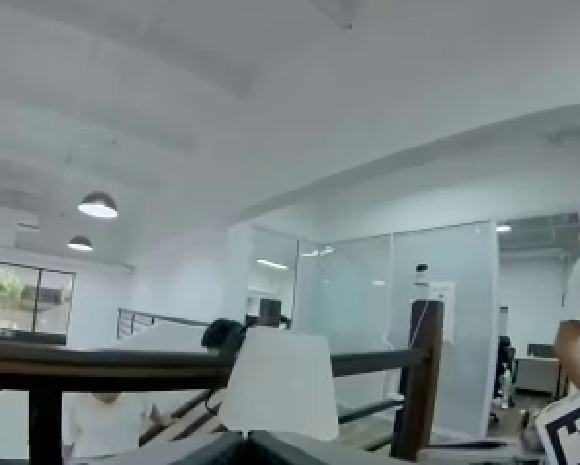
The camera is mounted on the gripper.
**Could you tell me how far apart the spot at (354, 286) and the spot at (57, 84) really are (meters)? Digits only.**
4.73

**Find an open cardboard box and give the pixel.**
Not visible

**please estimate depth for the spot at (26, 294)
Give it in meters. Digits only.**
4.54

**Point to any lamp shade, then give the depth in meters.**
(278, 385), 0.43 m

